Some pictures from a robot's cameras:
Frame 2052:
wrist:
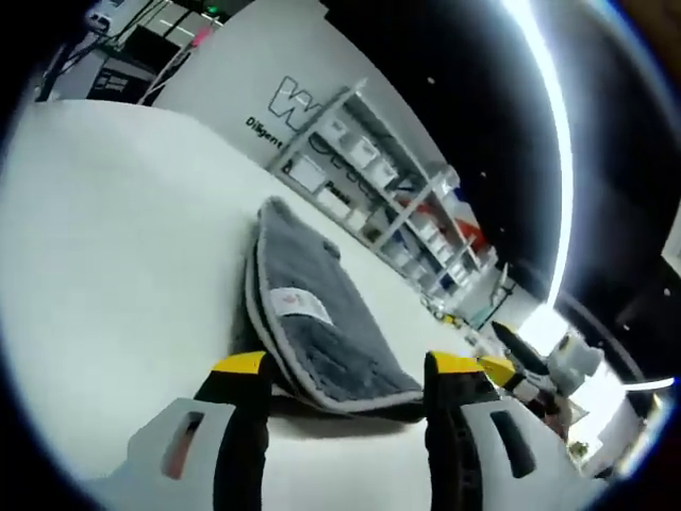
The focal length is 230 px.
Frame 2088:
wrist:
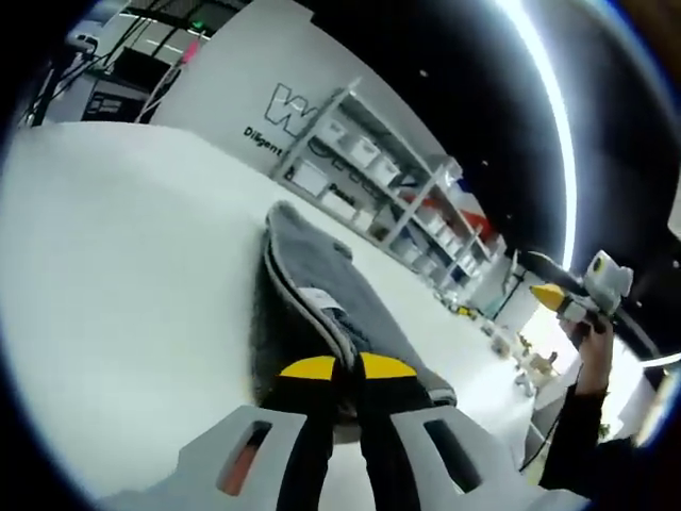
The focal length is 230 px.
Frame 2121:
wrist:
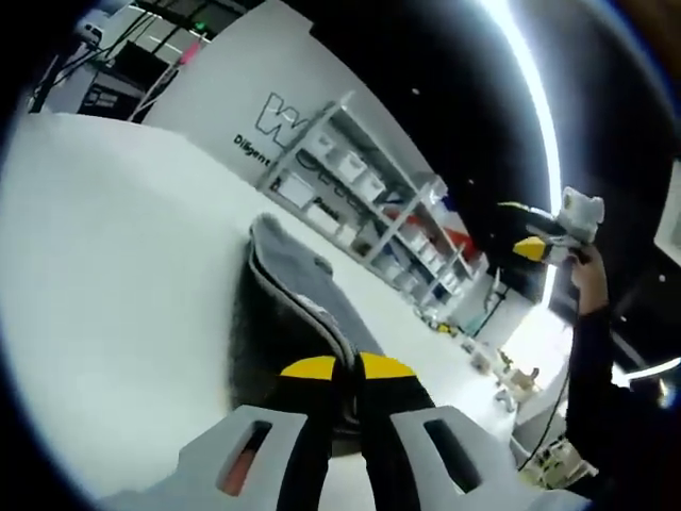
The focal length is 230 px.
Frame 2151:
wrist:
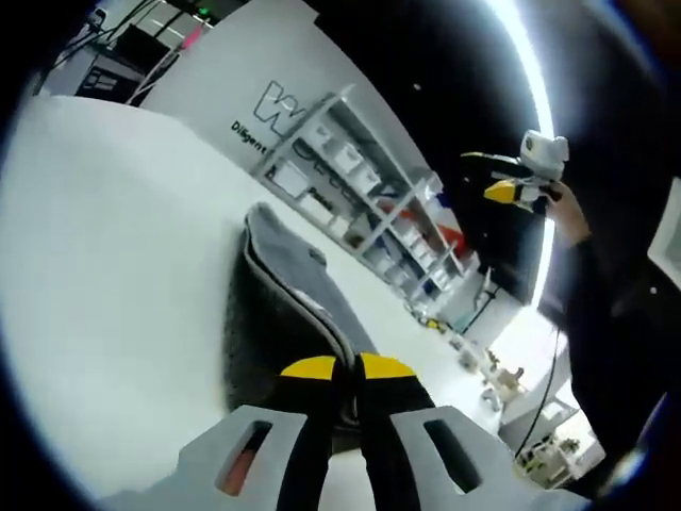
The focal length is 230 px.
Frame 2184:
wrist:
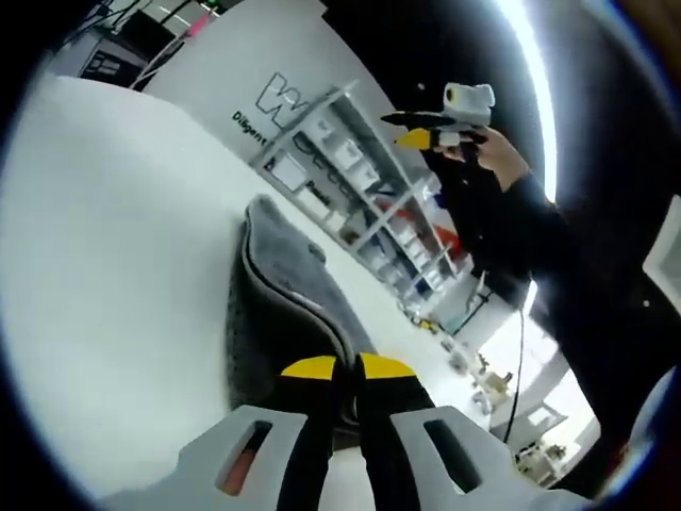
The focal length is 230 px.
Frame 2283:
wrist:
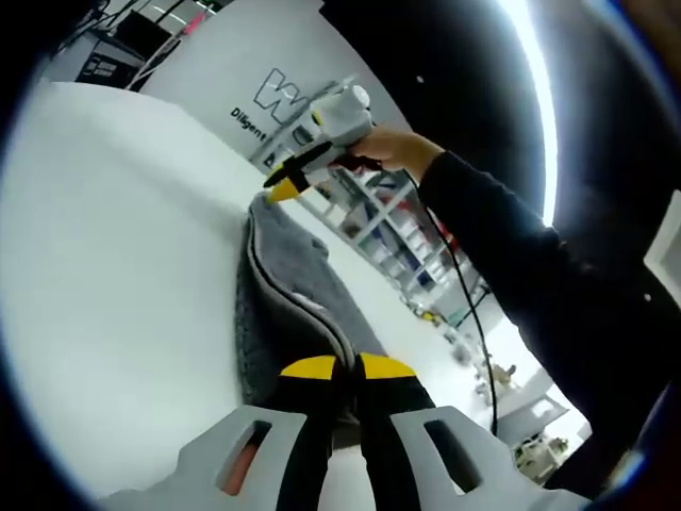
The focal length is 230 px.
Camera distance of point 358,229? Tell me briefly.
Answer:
Roughly 352.7 cm from the viewpoint.
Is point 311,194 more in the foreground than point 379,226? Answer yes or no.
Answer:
yes
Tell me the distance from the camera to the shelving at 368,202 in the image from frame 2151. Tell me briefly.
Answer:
Maybe 253.1 cm.
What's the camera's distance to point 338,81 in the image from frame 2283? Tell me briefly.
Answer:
Its depth is about 220.7 cm.
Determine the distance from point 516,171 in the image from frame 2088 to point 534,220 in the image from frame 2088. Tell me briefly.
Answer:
approx 129.5 cm
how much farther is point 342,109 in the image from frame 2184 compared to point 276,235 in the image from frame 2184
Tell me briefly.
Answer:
Something like 189.2 cm.
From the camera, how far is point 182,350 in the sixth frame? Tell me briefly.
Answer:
The depth is 8.6 cm.
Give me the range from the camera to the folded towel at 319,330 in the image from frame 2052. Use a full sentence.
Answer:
The folded towel at 319,330 in the image from frame 2052 sits about 14.2 cm away.
